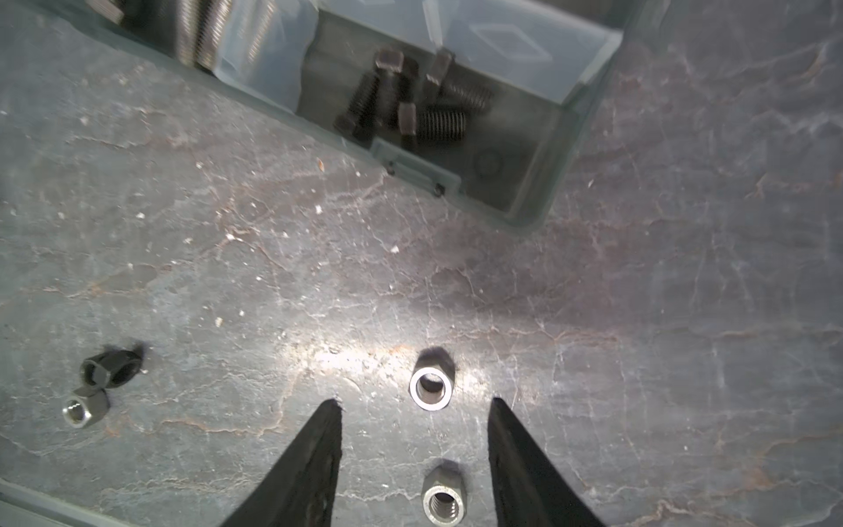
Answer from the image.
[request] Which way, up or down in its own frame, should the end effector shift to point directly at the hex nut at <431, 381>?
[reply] down
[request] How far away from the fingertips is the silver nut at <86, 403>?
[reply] about 0.263m
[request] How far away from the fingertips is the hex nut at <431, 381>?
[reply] about 0.083m
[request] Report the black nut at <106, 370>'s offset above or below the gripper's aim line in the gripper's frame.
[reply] down 0.064m
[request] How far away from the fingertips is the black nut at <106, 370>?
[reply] about 0.224m
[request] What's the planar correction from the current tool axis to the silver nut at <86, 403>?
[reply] left 0.231m, down 0.096m
